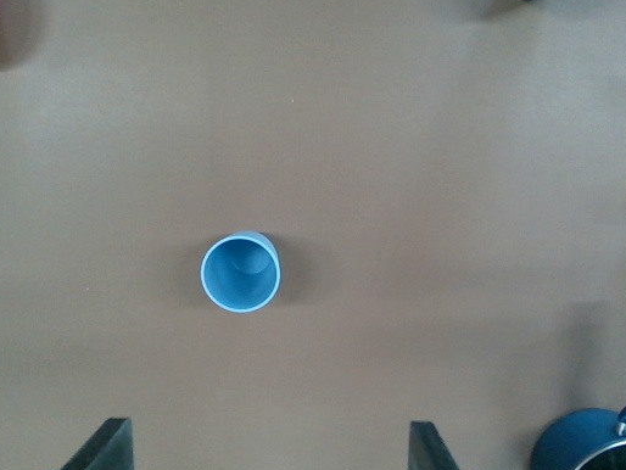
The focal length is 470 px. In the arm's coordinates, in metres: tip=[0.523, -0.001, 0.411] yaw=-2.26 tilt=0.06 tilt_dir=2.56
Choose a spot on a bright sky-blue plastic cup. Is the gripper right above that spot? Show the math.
Bright sky-blue plastic cup: pixel (239, 268)
Going straight down, the gripper lands at: (291, 249)
Error right in the image: about -0.062 m
Error up in the image: about -0.020 m
Image right, in the arm's axes = (cos(yaw), sin(yaw)) = (cos(-2.26), sin(-2.26)) = (-0.636, -0.772)
Image up, in the arm's axes = (-sin(yaw), cos(yaw)) = (0.772, -0.636)
Move = error right * image right + error up * image up = -0.062 * (-0.636, -0.772) + (-0.020) * (0.772, -0.636) = (0.024, 0.061) m
Target = tip + move = (0.523, -0.001) + (0.024, 0.061) = (0.547, 0.060) m
Distance to move = sqrt(0.024^2 + 0.061^2) = 0.066 m
Lined up (within 0.02 m)? 0.066 >= 0.02, so no
